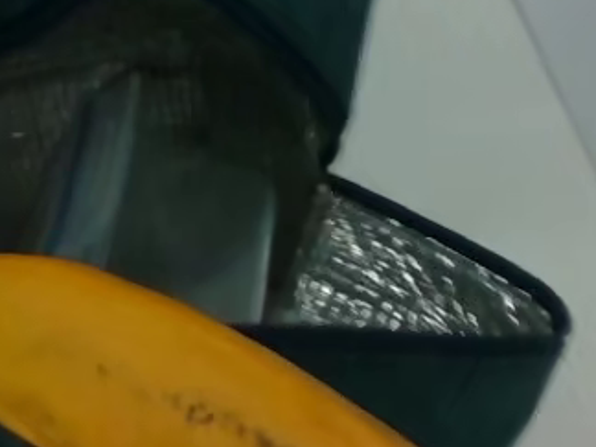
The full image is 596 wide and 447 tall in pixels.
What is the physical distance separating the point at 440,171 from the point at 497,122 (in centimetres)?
4.7

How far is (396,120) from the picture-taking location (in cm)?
51.8

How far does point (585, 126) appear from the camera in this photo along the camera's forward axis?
53.5cm

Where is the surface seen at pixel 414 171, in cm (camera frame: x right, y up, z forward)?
(5.3, 2.3, 50.8)

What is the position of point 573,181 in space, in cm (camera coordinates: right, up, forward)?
(13.2, 2.0, 53.5)

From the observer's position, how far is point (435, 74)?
0.54 meters

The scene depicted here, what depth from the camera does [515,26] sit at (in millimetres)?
566

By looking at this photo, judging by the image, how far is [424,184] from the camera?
0.51m

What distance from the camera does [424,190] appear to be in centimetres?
50.4

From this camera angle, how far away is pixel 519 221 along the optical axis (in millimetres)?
515

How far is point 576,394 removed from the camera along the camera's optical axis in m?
0.47

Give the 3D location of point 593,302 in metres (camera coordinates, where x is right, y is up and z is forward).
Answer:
(0.133, -0.036, 0.502)

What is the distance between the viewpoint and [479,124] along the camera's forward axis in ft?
1.76
